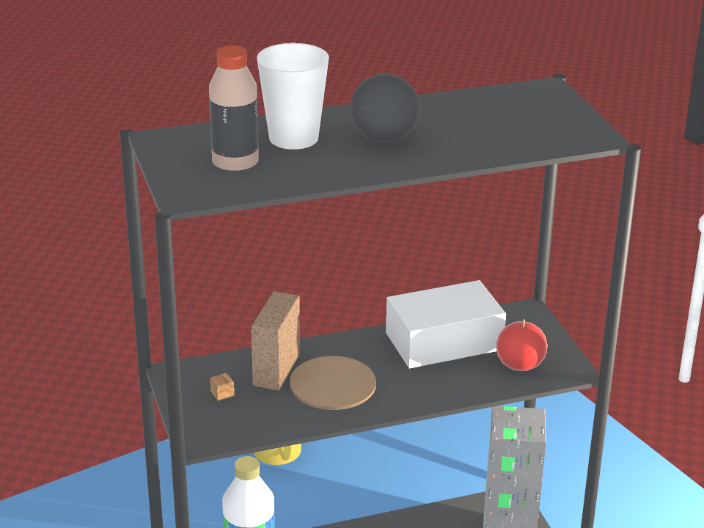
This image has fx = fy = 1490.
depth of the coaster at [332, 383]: 1.7 m.
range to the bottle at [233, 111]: 1.5 m.
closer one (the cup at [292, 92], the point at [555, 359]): The cup at [292, 92].
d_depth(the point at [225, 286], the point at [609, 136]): 2.5 m.
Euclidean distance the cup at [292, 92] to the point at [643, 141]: 3.5 m.
